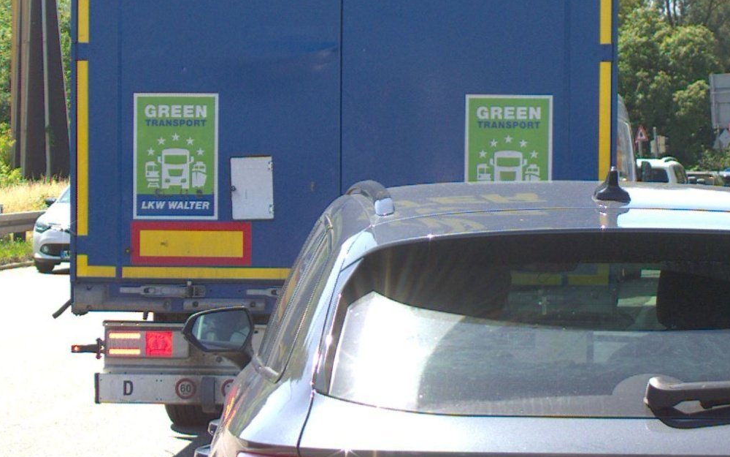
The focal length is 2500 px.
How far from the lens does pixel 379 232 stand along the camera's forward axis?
17.7 feet

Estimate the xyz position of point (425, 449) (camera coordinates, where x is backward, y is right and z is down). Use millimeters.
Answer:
(-4352, 105, 379)

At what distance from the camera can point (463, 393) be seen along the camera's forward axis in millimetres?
4434

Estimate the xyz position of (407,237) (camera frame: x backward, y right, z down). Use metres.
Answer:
(-5.01, 0.09, 0.02)

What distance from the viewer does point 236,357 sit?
7179mm

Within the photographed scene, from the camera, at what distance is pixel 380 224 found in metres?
5.42

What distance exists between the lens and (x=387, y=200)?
5.90 m

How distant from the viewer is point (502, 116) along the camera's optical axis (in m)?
11.5

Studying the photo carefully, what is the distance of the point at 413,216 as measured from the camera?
5.56m

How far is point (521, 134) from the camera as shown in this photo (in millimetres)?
11526

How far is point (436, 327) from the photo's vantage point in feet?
15.3
